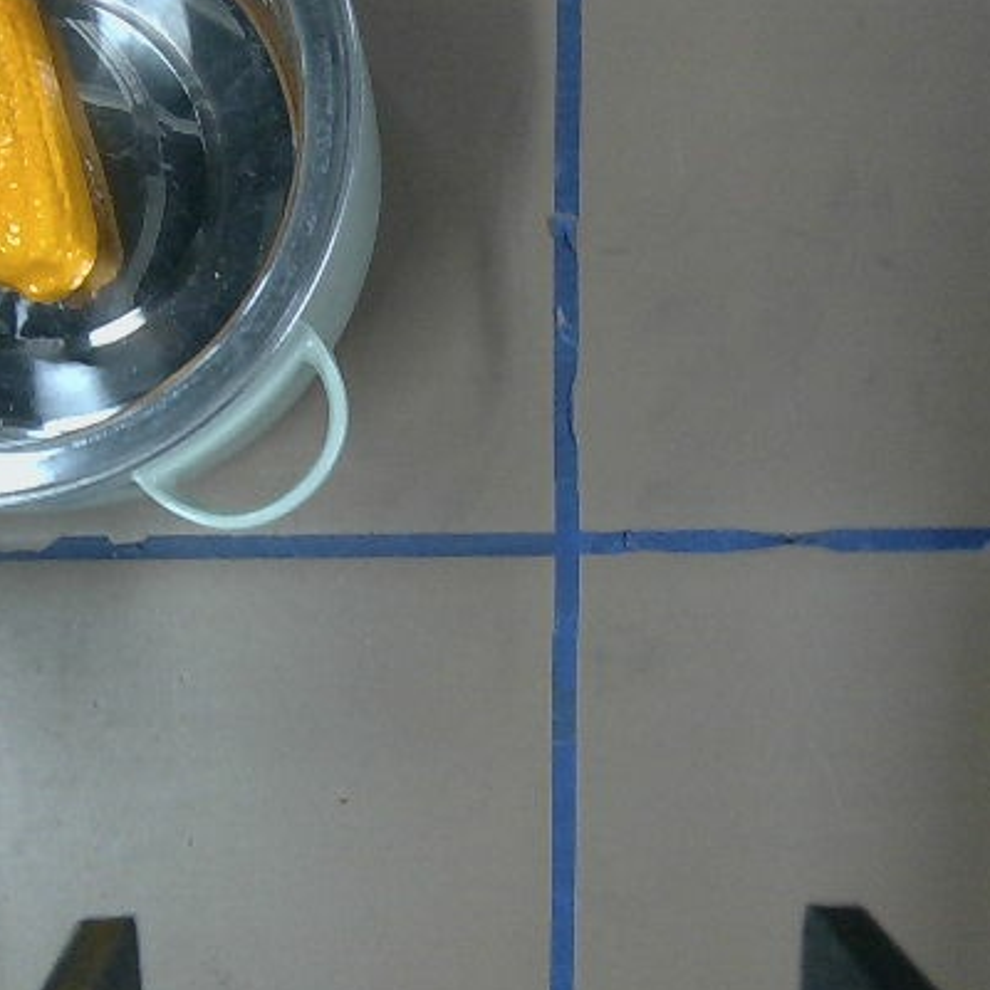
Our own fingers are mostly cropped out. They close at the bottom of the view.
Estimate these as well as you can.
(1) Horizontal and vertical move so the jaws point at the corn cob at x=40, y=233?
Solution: Left by 12.5 cm / up by 13.6 cm
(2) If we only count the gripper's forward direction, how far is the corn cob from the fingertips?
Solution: 23.4 cm
